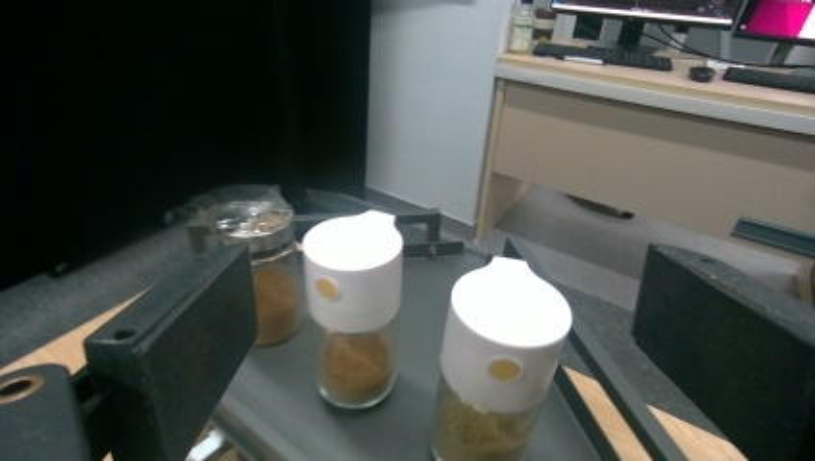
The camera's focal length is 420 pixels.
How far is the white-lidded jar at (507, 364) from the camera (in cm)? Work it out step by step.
Real span ~ 5.5 cm
Endpoints: (440, 353), (552, 373)
Apparent span = sqrt((552 - 440)**2 + (373 - 353)**2) = 114 px
Distance from the camera = focal length * real span / apparent span = 420 * 5.5 / 114 = 20.3 cm
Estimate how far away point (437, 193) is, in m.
2.00
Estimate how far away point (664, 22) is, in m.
1.56
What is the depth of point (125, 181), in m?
1.46
